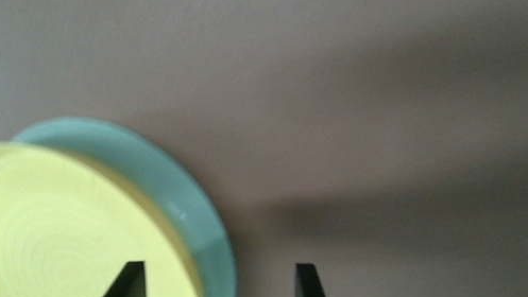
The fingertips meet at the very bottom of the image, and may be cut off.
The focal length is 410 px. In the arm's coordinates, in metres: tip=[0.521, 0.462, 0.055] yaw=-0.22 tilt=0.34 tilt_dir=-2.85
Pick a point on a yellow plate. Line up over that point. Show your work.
Yellow plate: pixel (27, 233)
Spot straight below the gripper: (262, 216)
Gap right in the image ≈ -0.146 m
Gap up in the image ≈ -0.024 m
Image right, in the arm's axes = (cos(yaw), sin(yaw)) = (cos(-0.22), sin(-0.22)) = (0.976, -0.218)
Image up, in the arm's axes = (-sin(yaw), cos(yaw)) = (0.218, 0.976)
Move = gap right × image right + gap up × image up = -0.146 × (0.976, -0.218) + (-0.024) × (0.218, 0.976) = (-0.148, 0.008) m
Goal = tip + move = (0.521, 0.462) + (-0.148, 0.008) = (0.373, 0.470) m
Length of the move = √((-0.148)² + 0.008²) = 0.148 m
Lined up before the move (within 0.02 m)? 0.148 ≥ 0.02, so no
